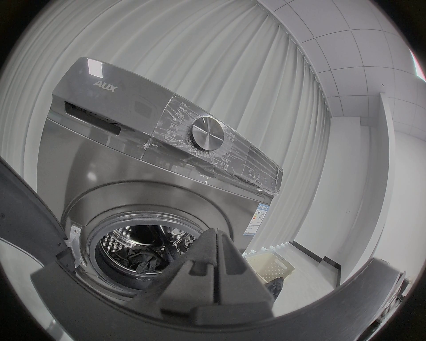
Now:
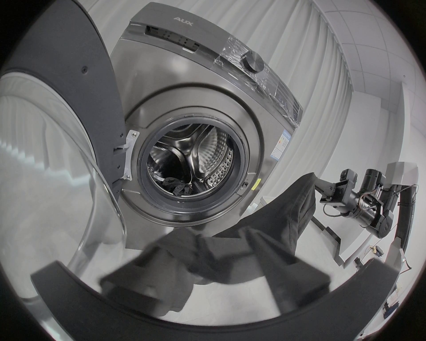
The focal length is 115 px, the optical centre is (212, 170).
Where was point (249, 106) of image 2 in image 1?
[204, 195]
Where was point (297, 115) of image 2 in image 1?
[276, 182]
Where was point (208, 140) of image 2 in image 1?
hidden
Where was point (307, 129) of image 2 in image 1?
[291, 169]
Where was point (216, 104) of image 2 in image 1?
[158, 200]
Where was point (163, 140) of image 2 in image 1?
hidden
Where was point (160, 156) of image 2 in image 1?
hidden
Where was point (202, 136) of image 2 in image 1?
hidden
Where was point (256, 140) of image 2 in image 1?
[222, 225]
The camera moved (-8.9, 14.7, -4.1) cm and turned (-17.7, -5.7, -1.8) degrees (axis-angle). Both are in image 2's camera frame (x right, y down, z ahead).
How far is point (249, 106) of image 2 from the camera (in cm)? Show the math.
Match in image 1: (204, 195)
Lens distortion: too large to triangulate
Depth by eye ≈ 27.2 cm
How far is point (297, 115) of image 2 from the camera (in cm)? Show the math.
Match in image 1: (276, 182)
Lens distortion: too large to triangulate
Depth by eye ≈ 34.1 cm
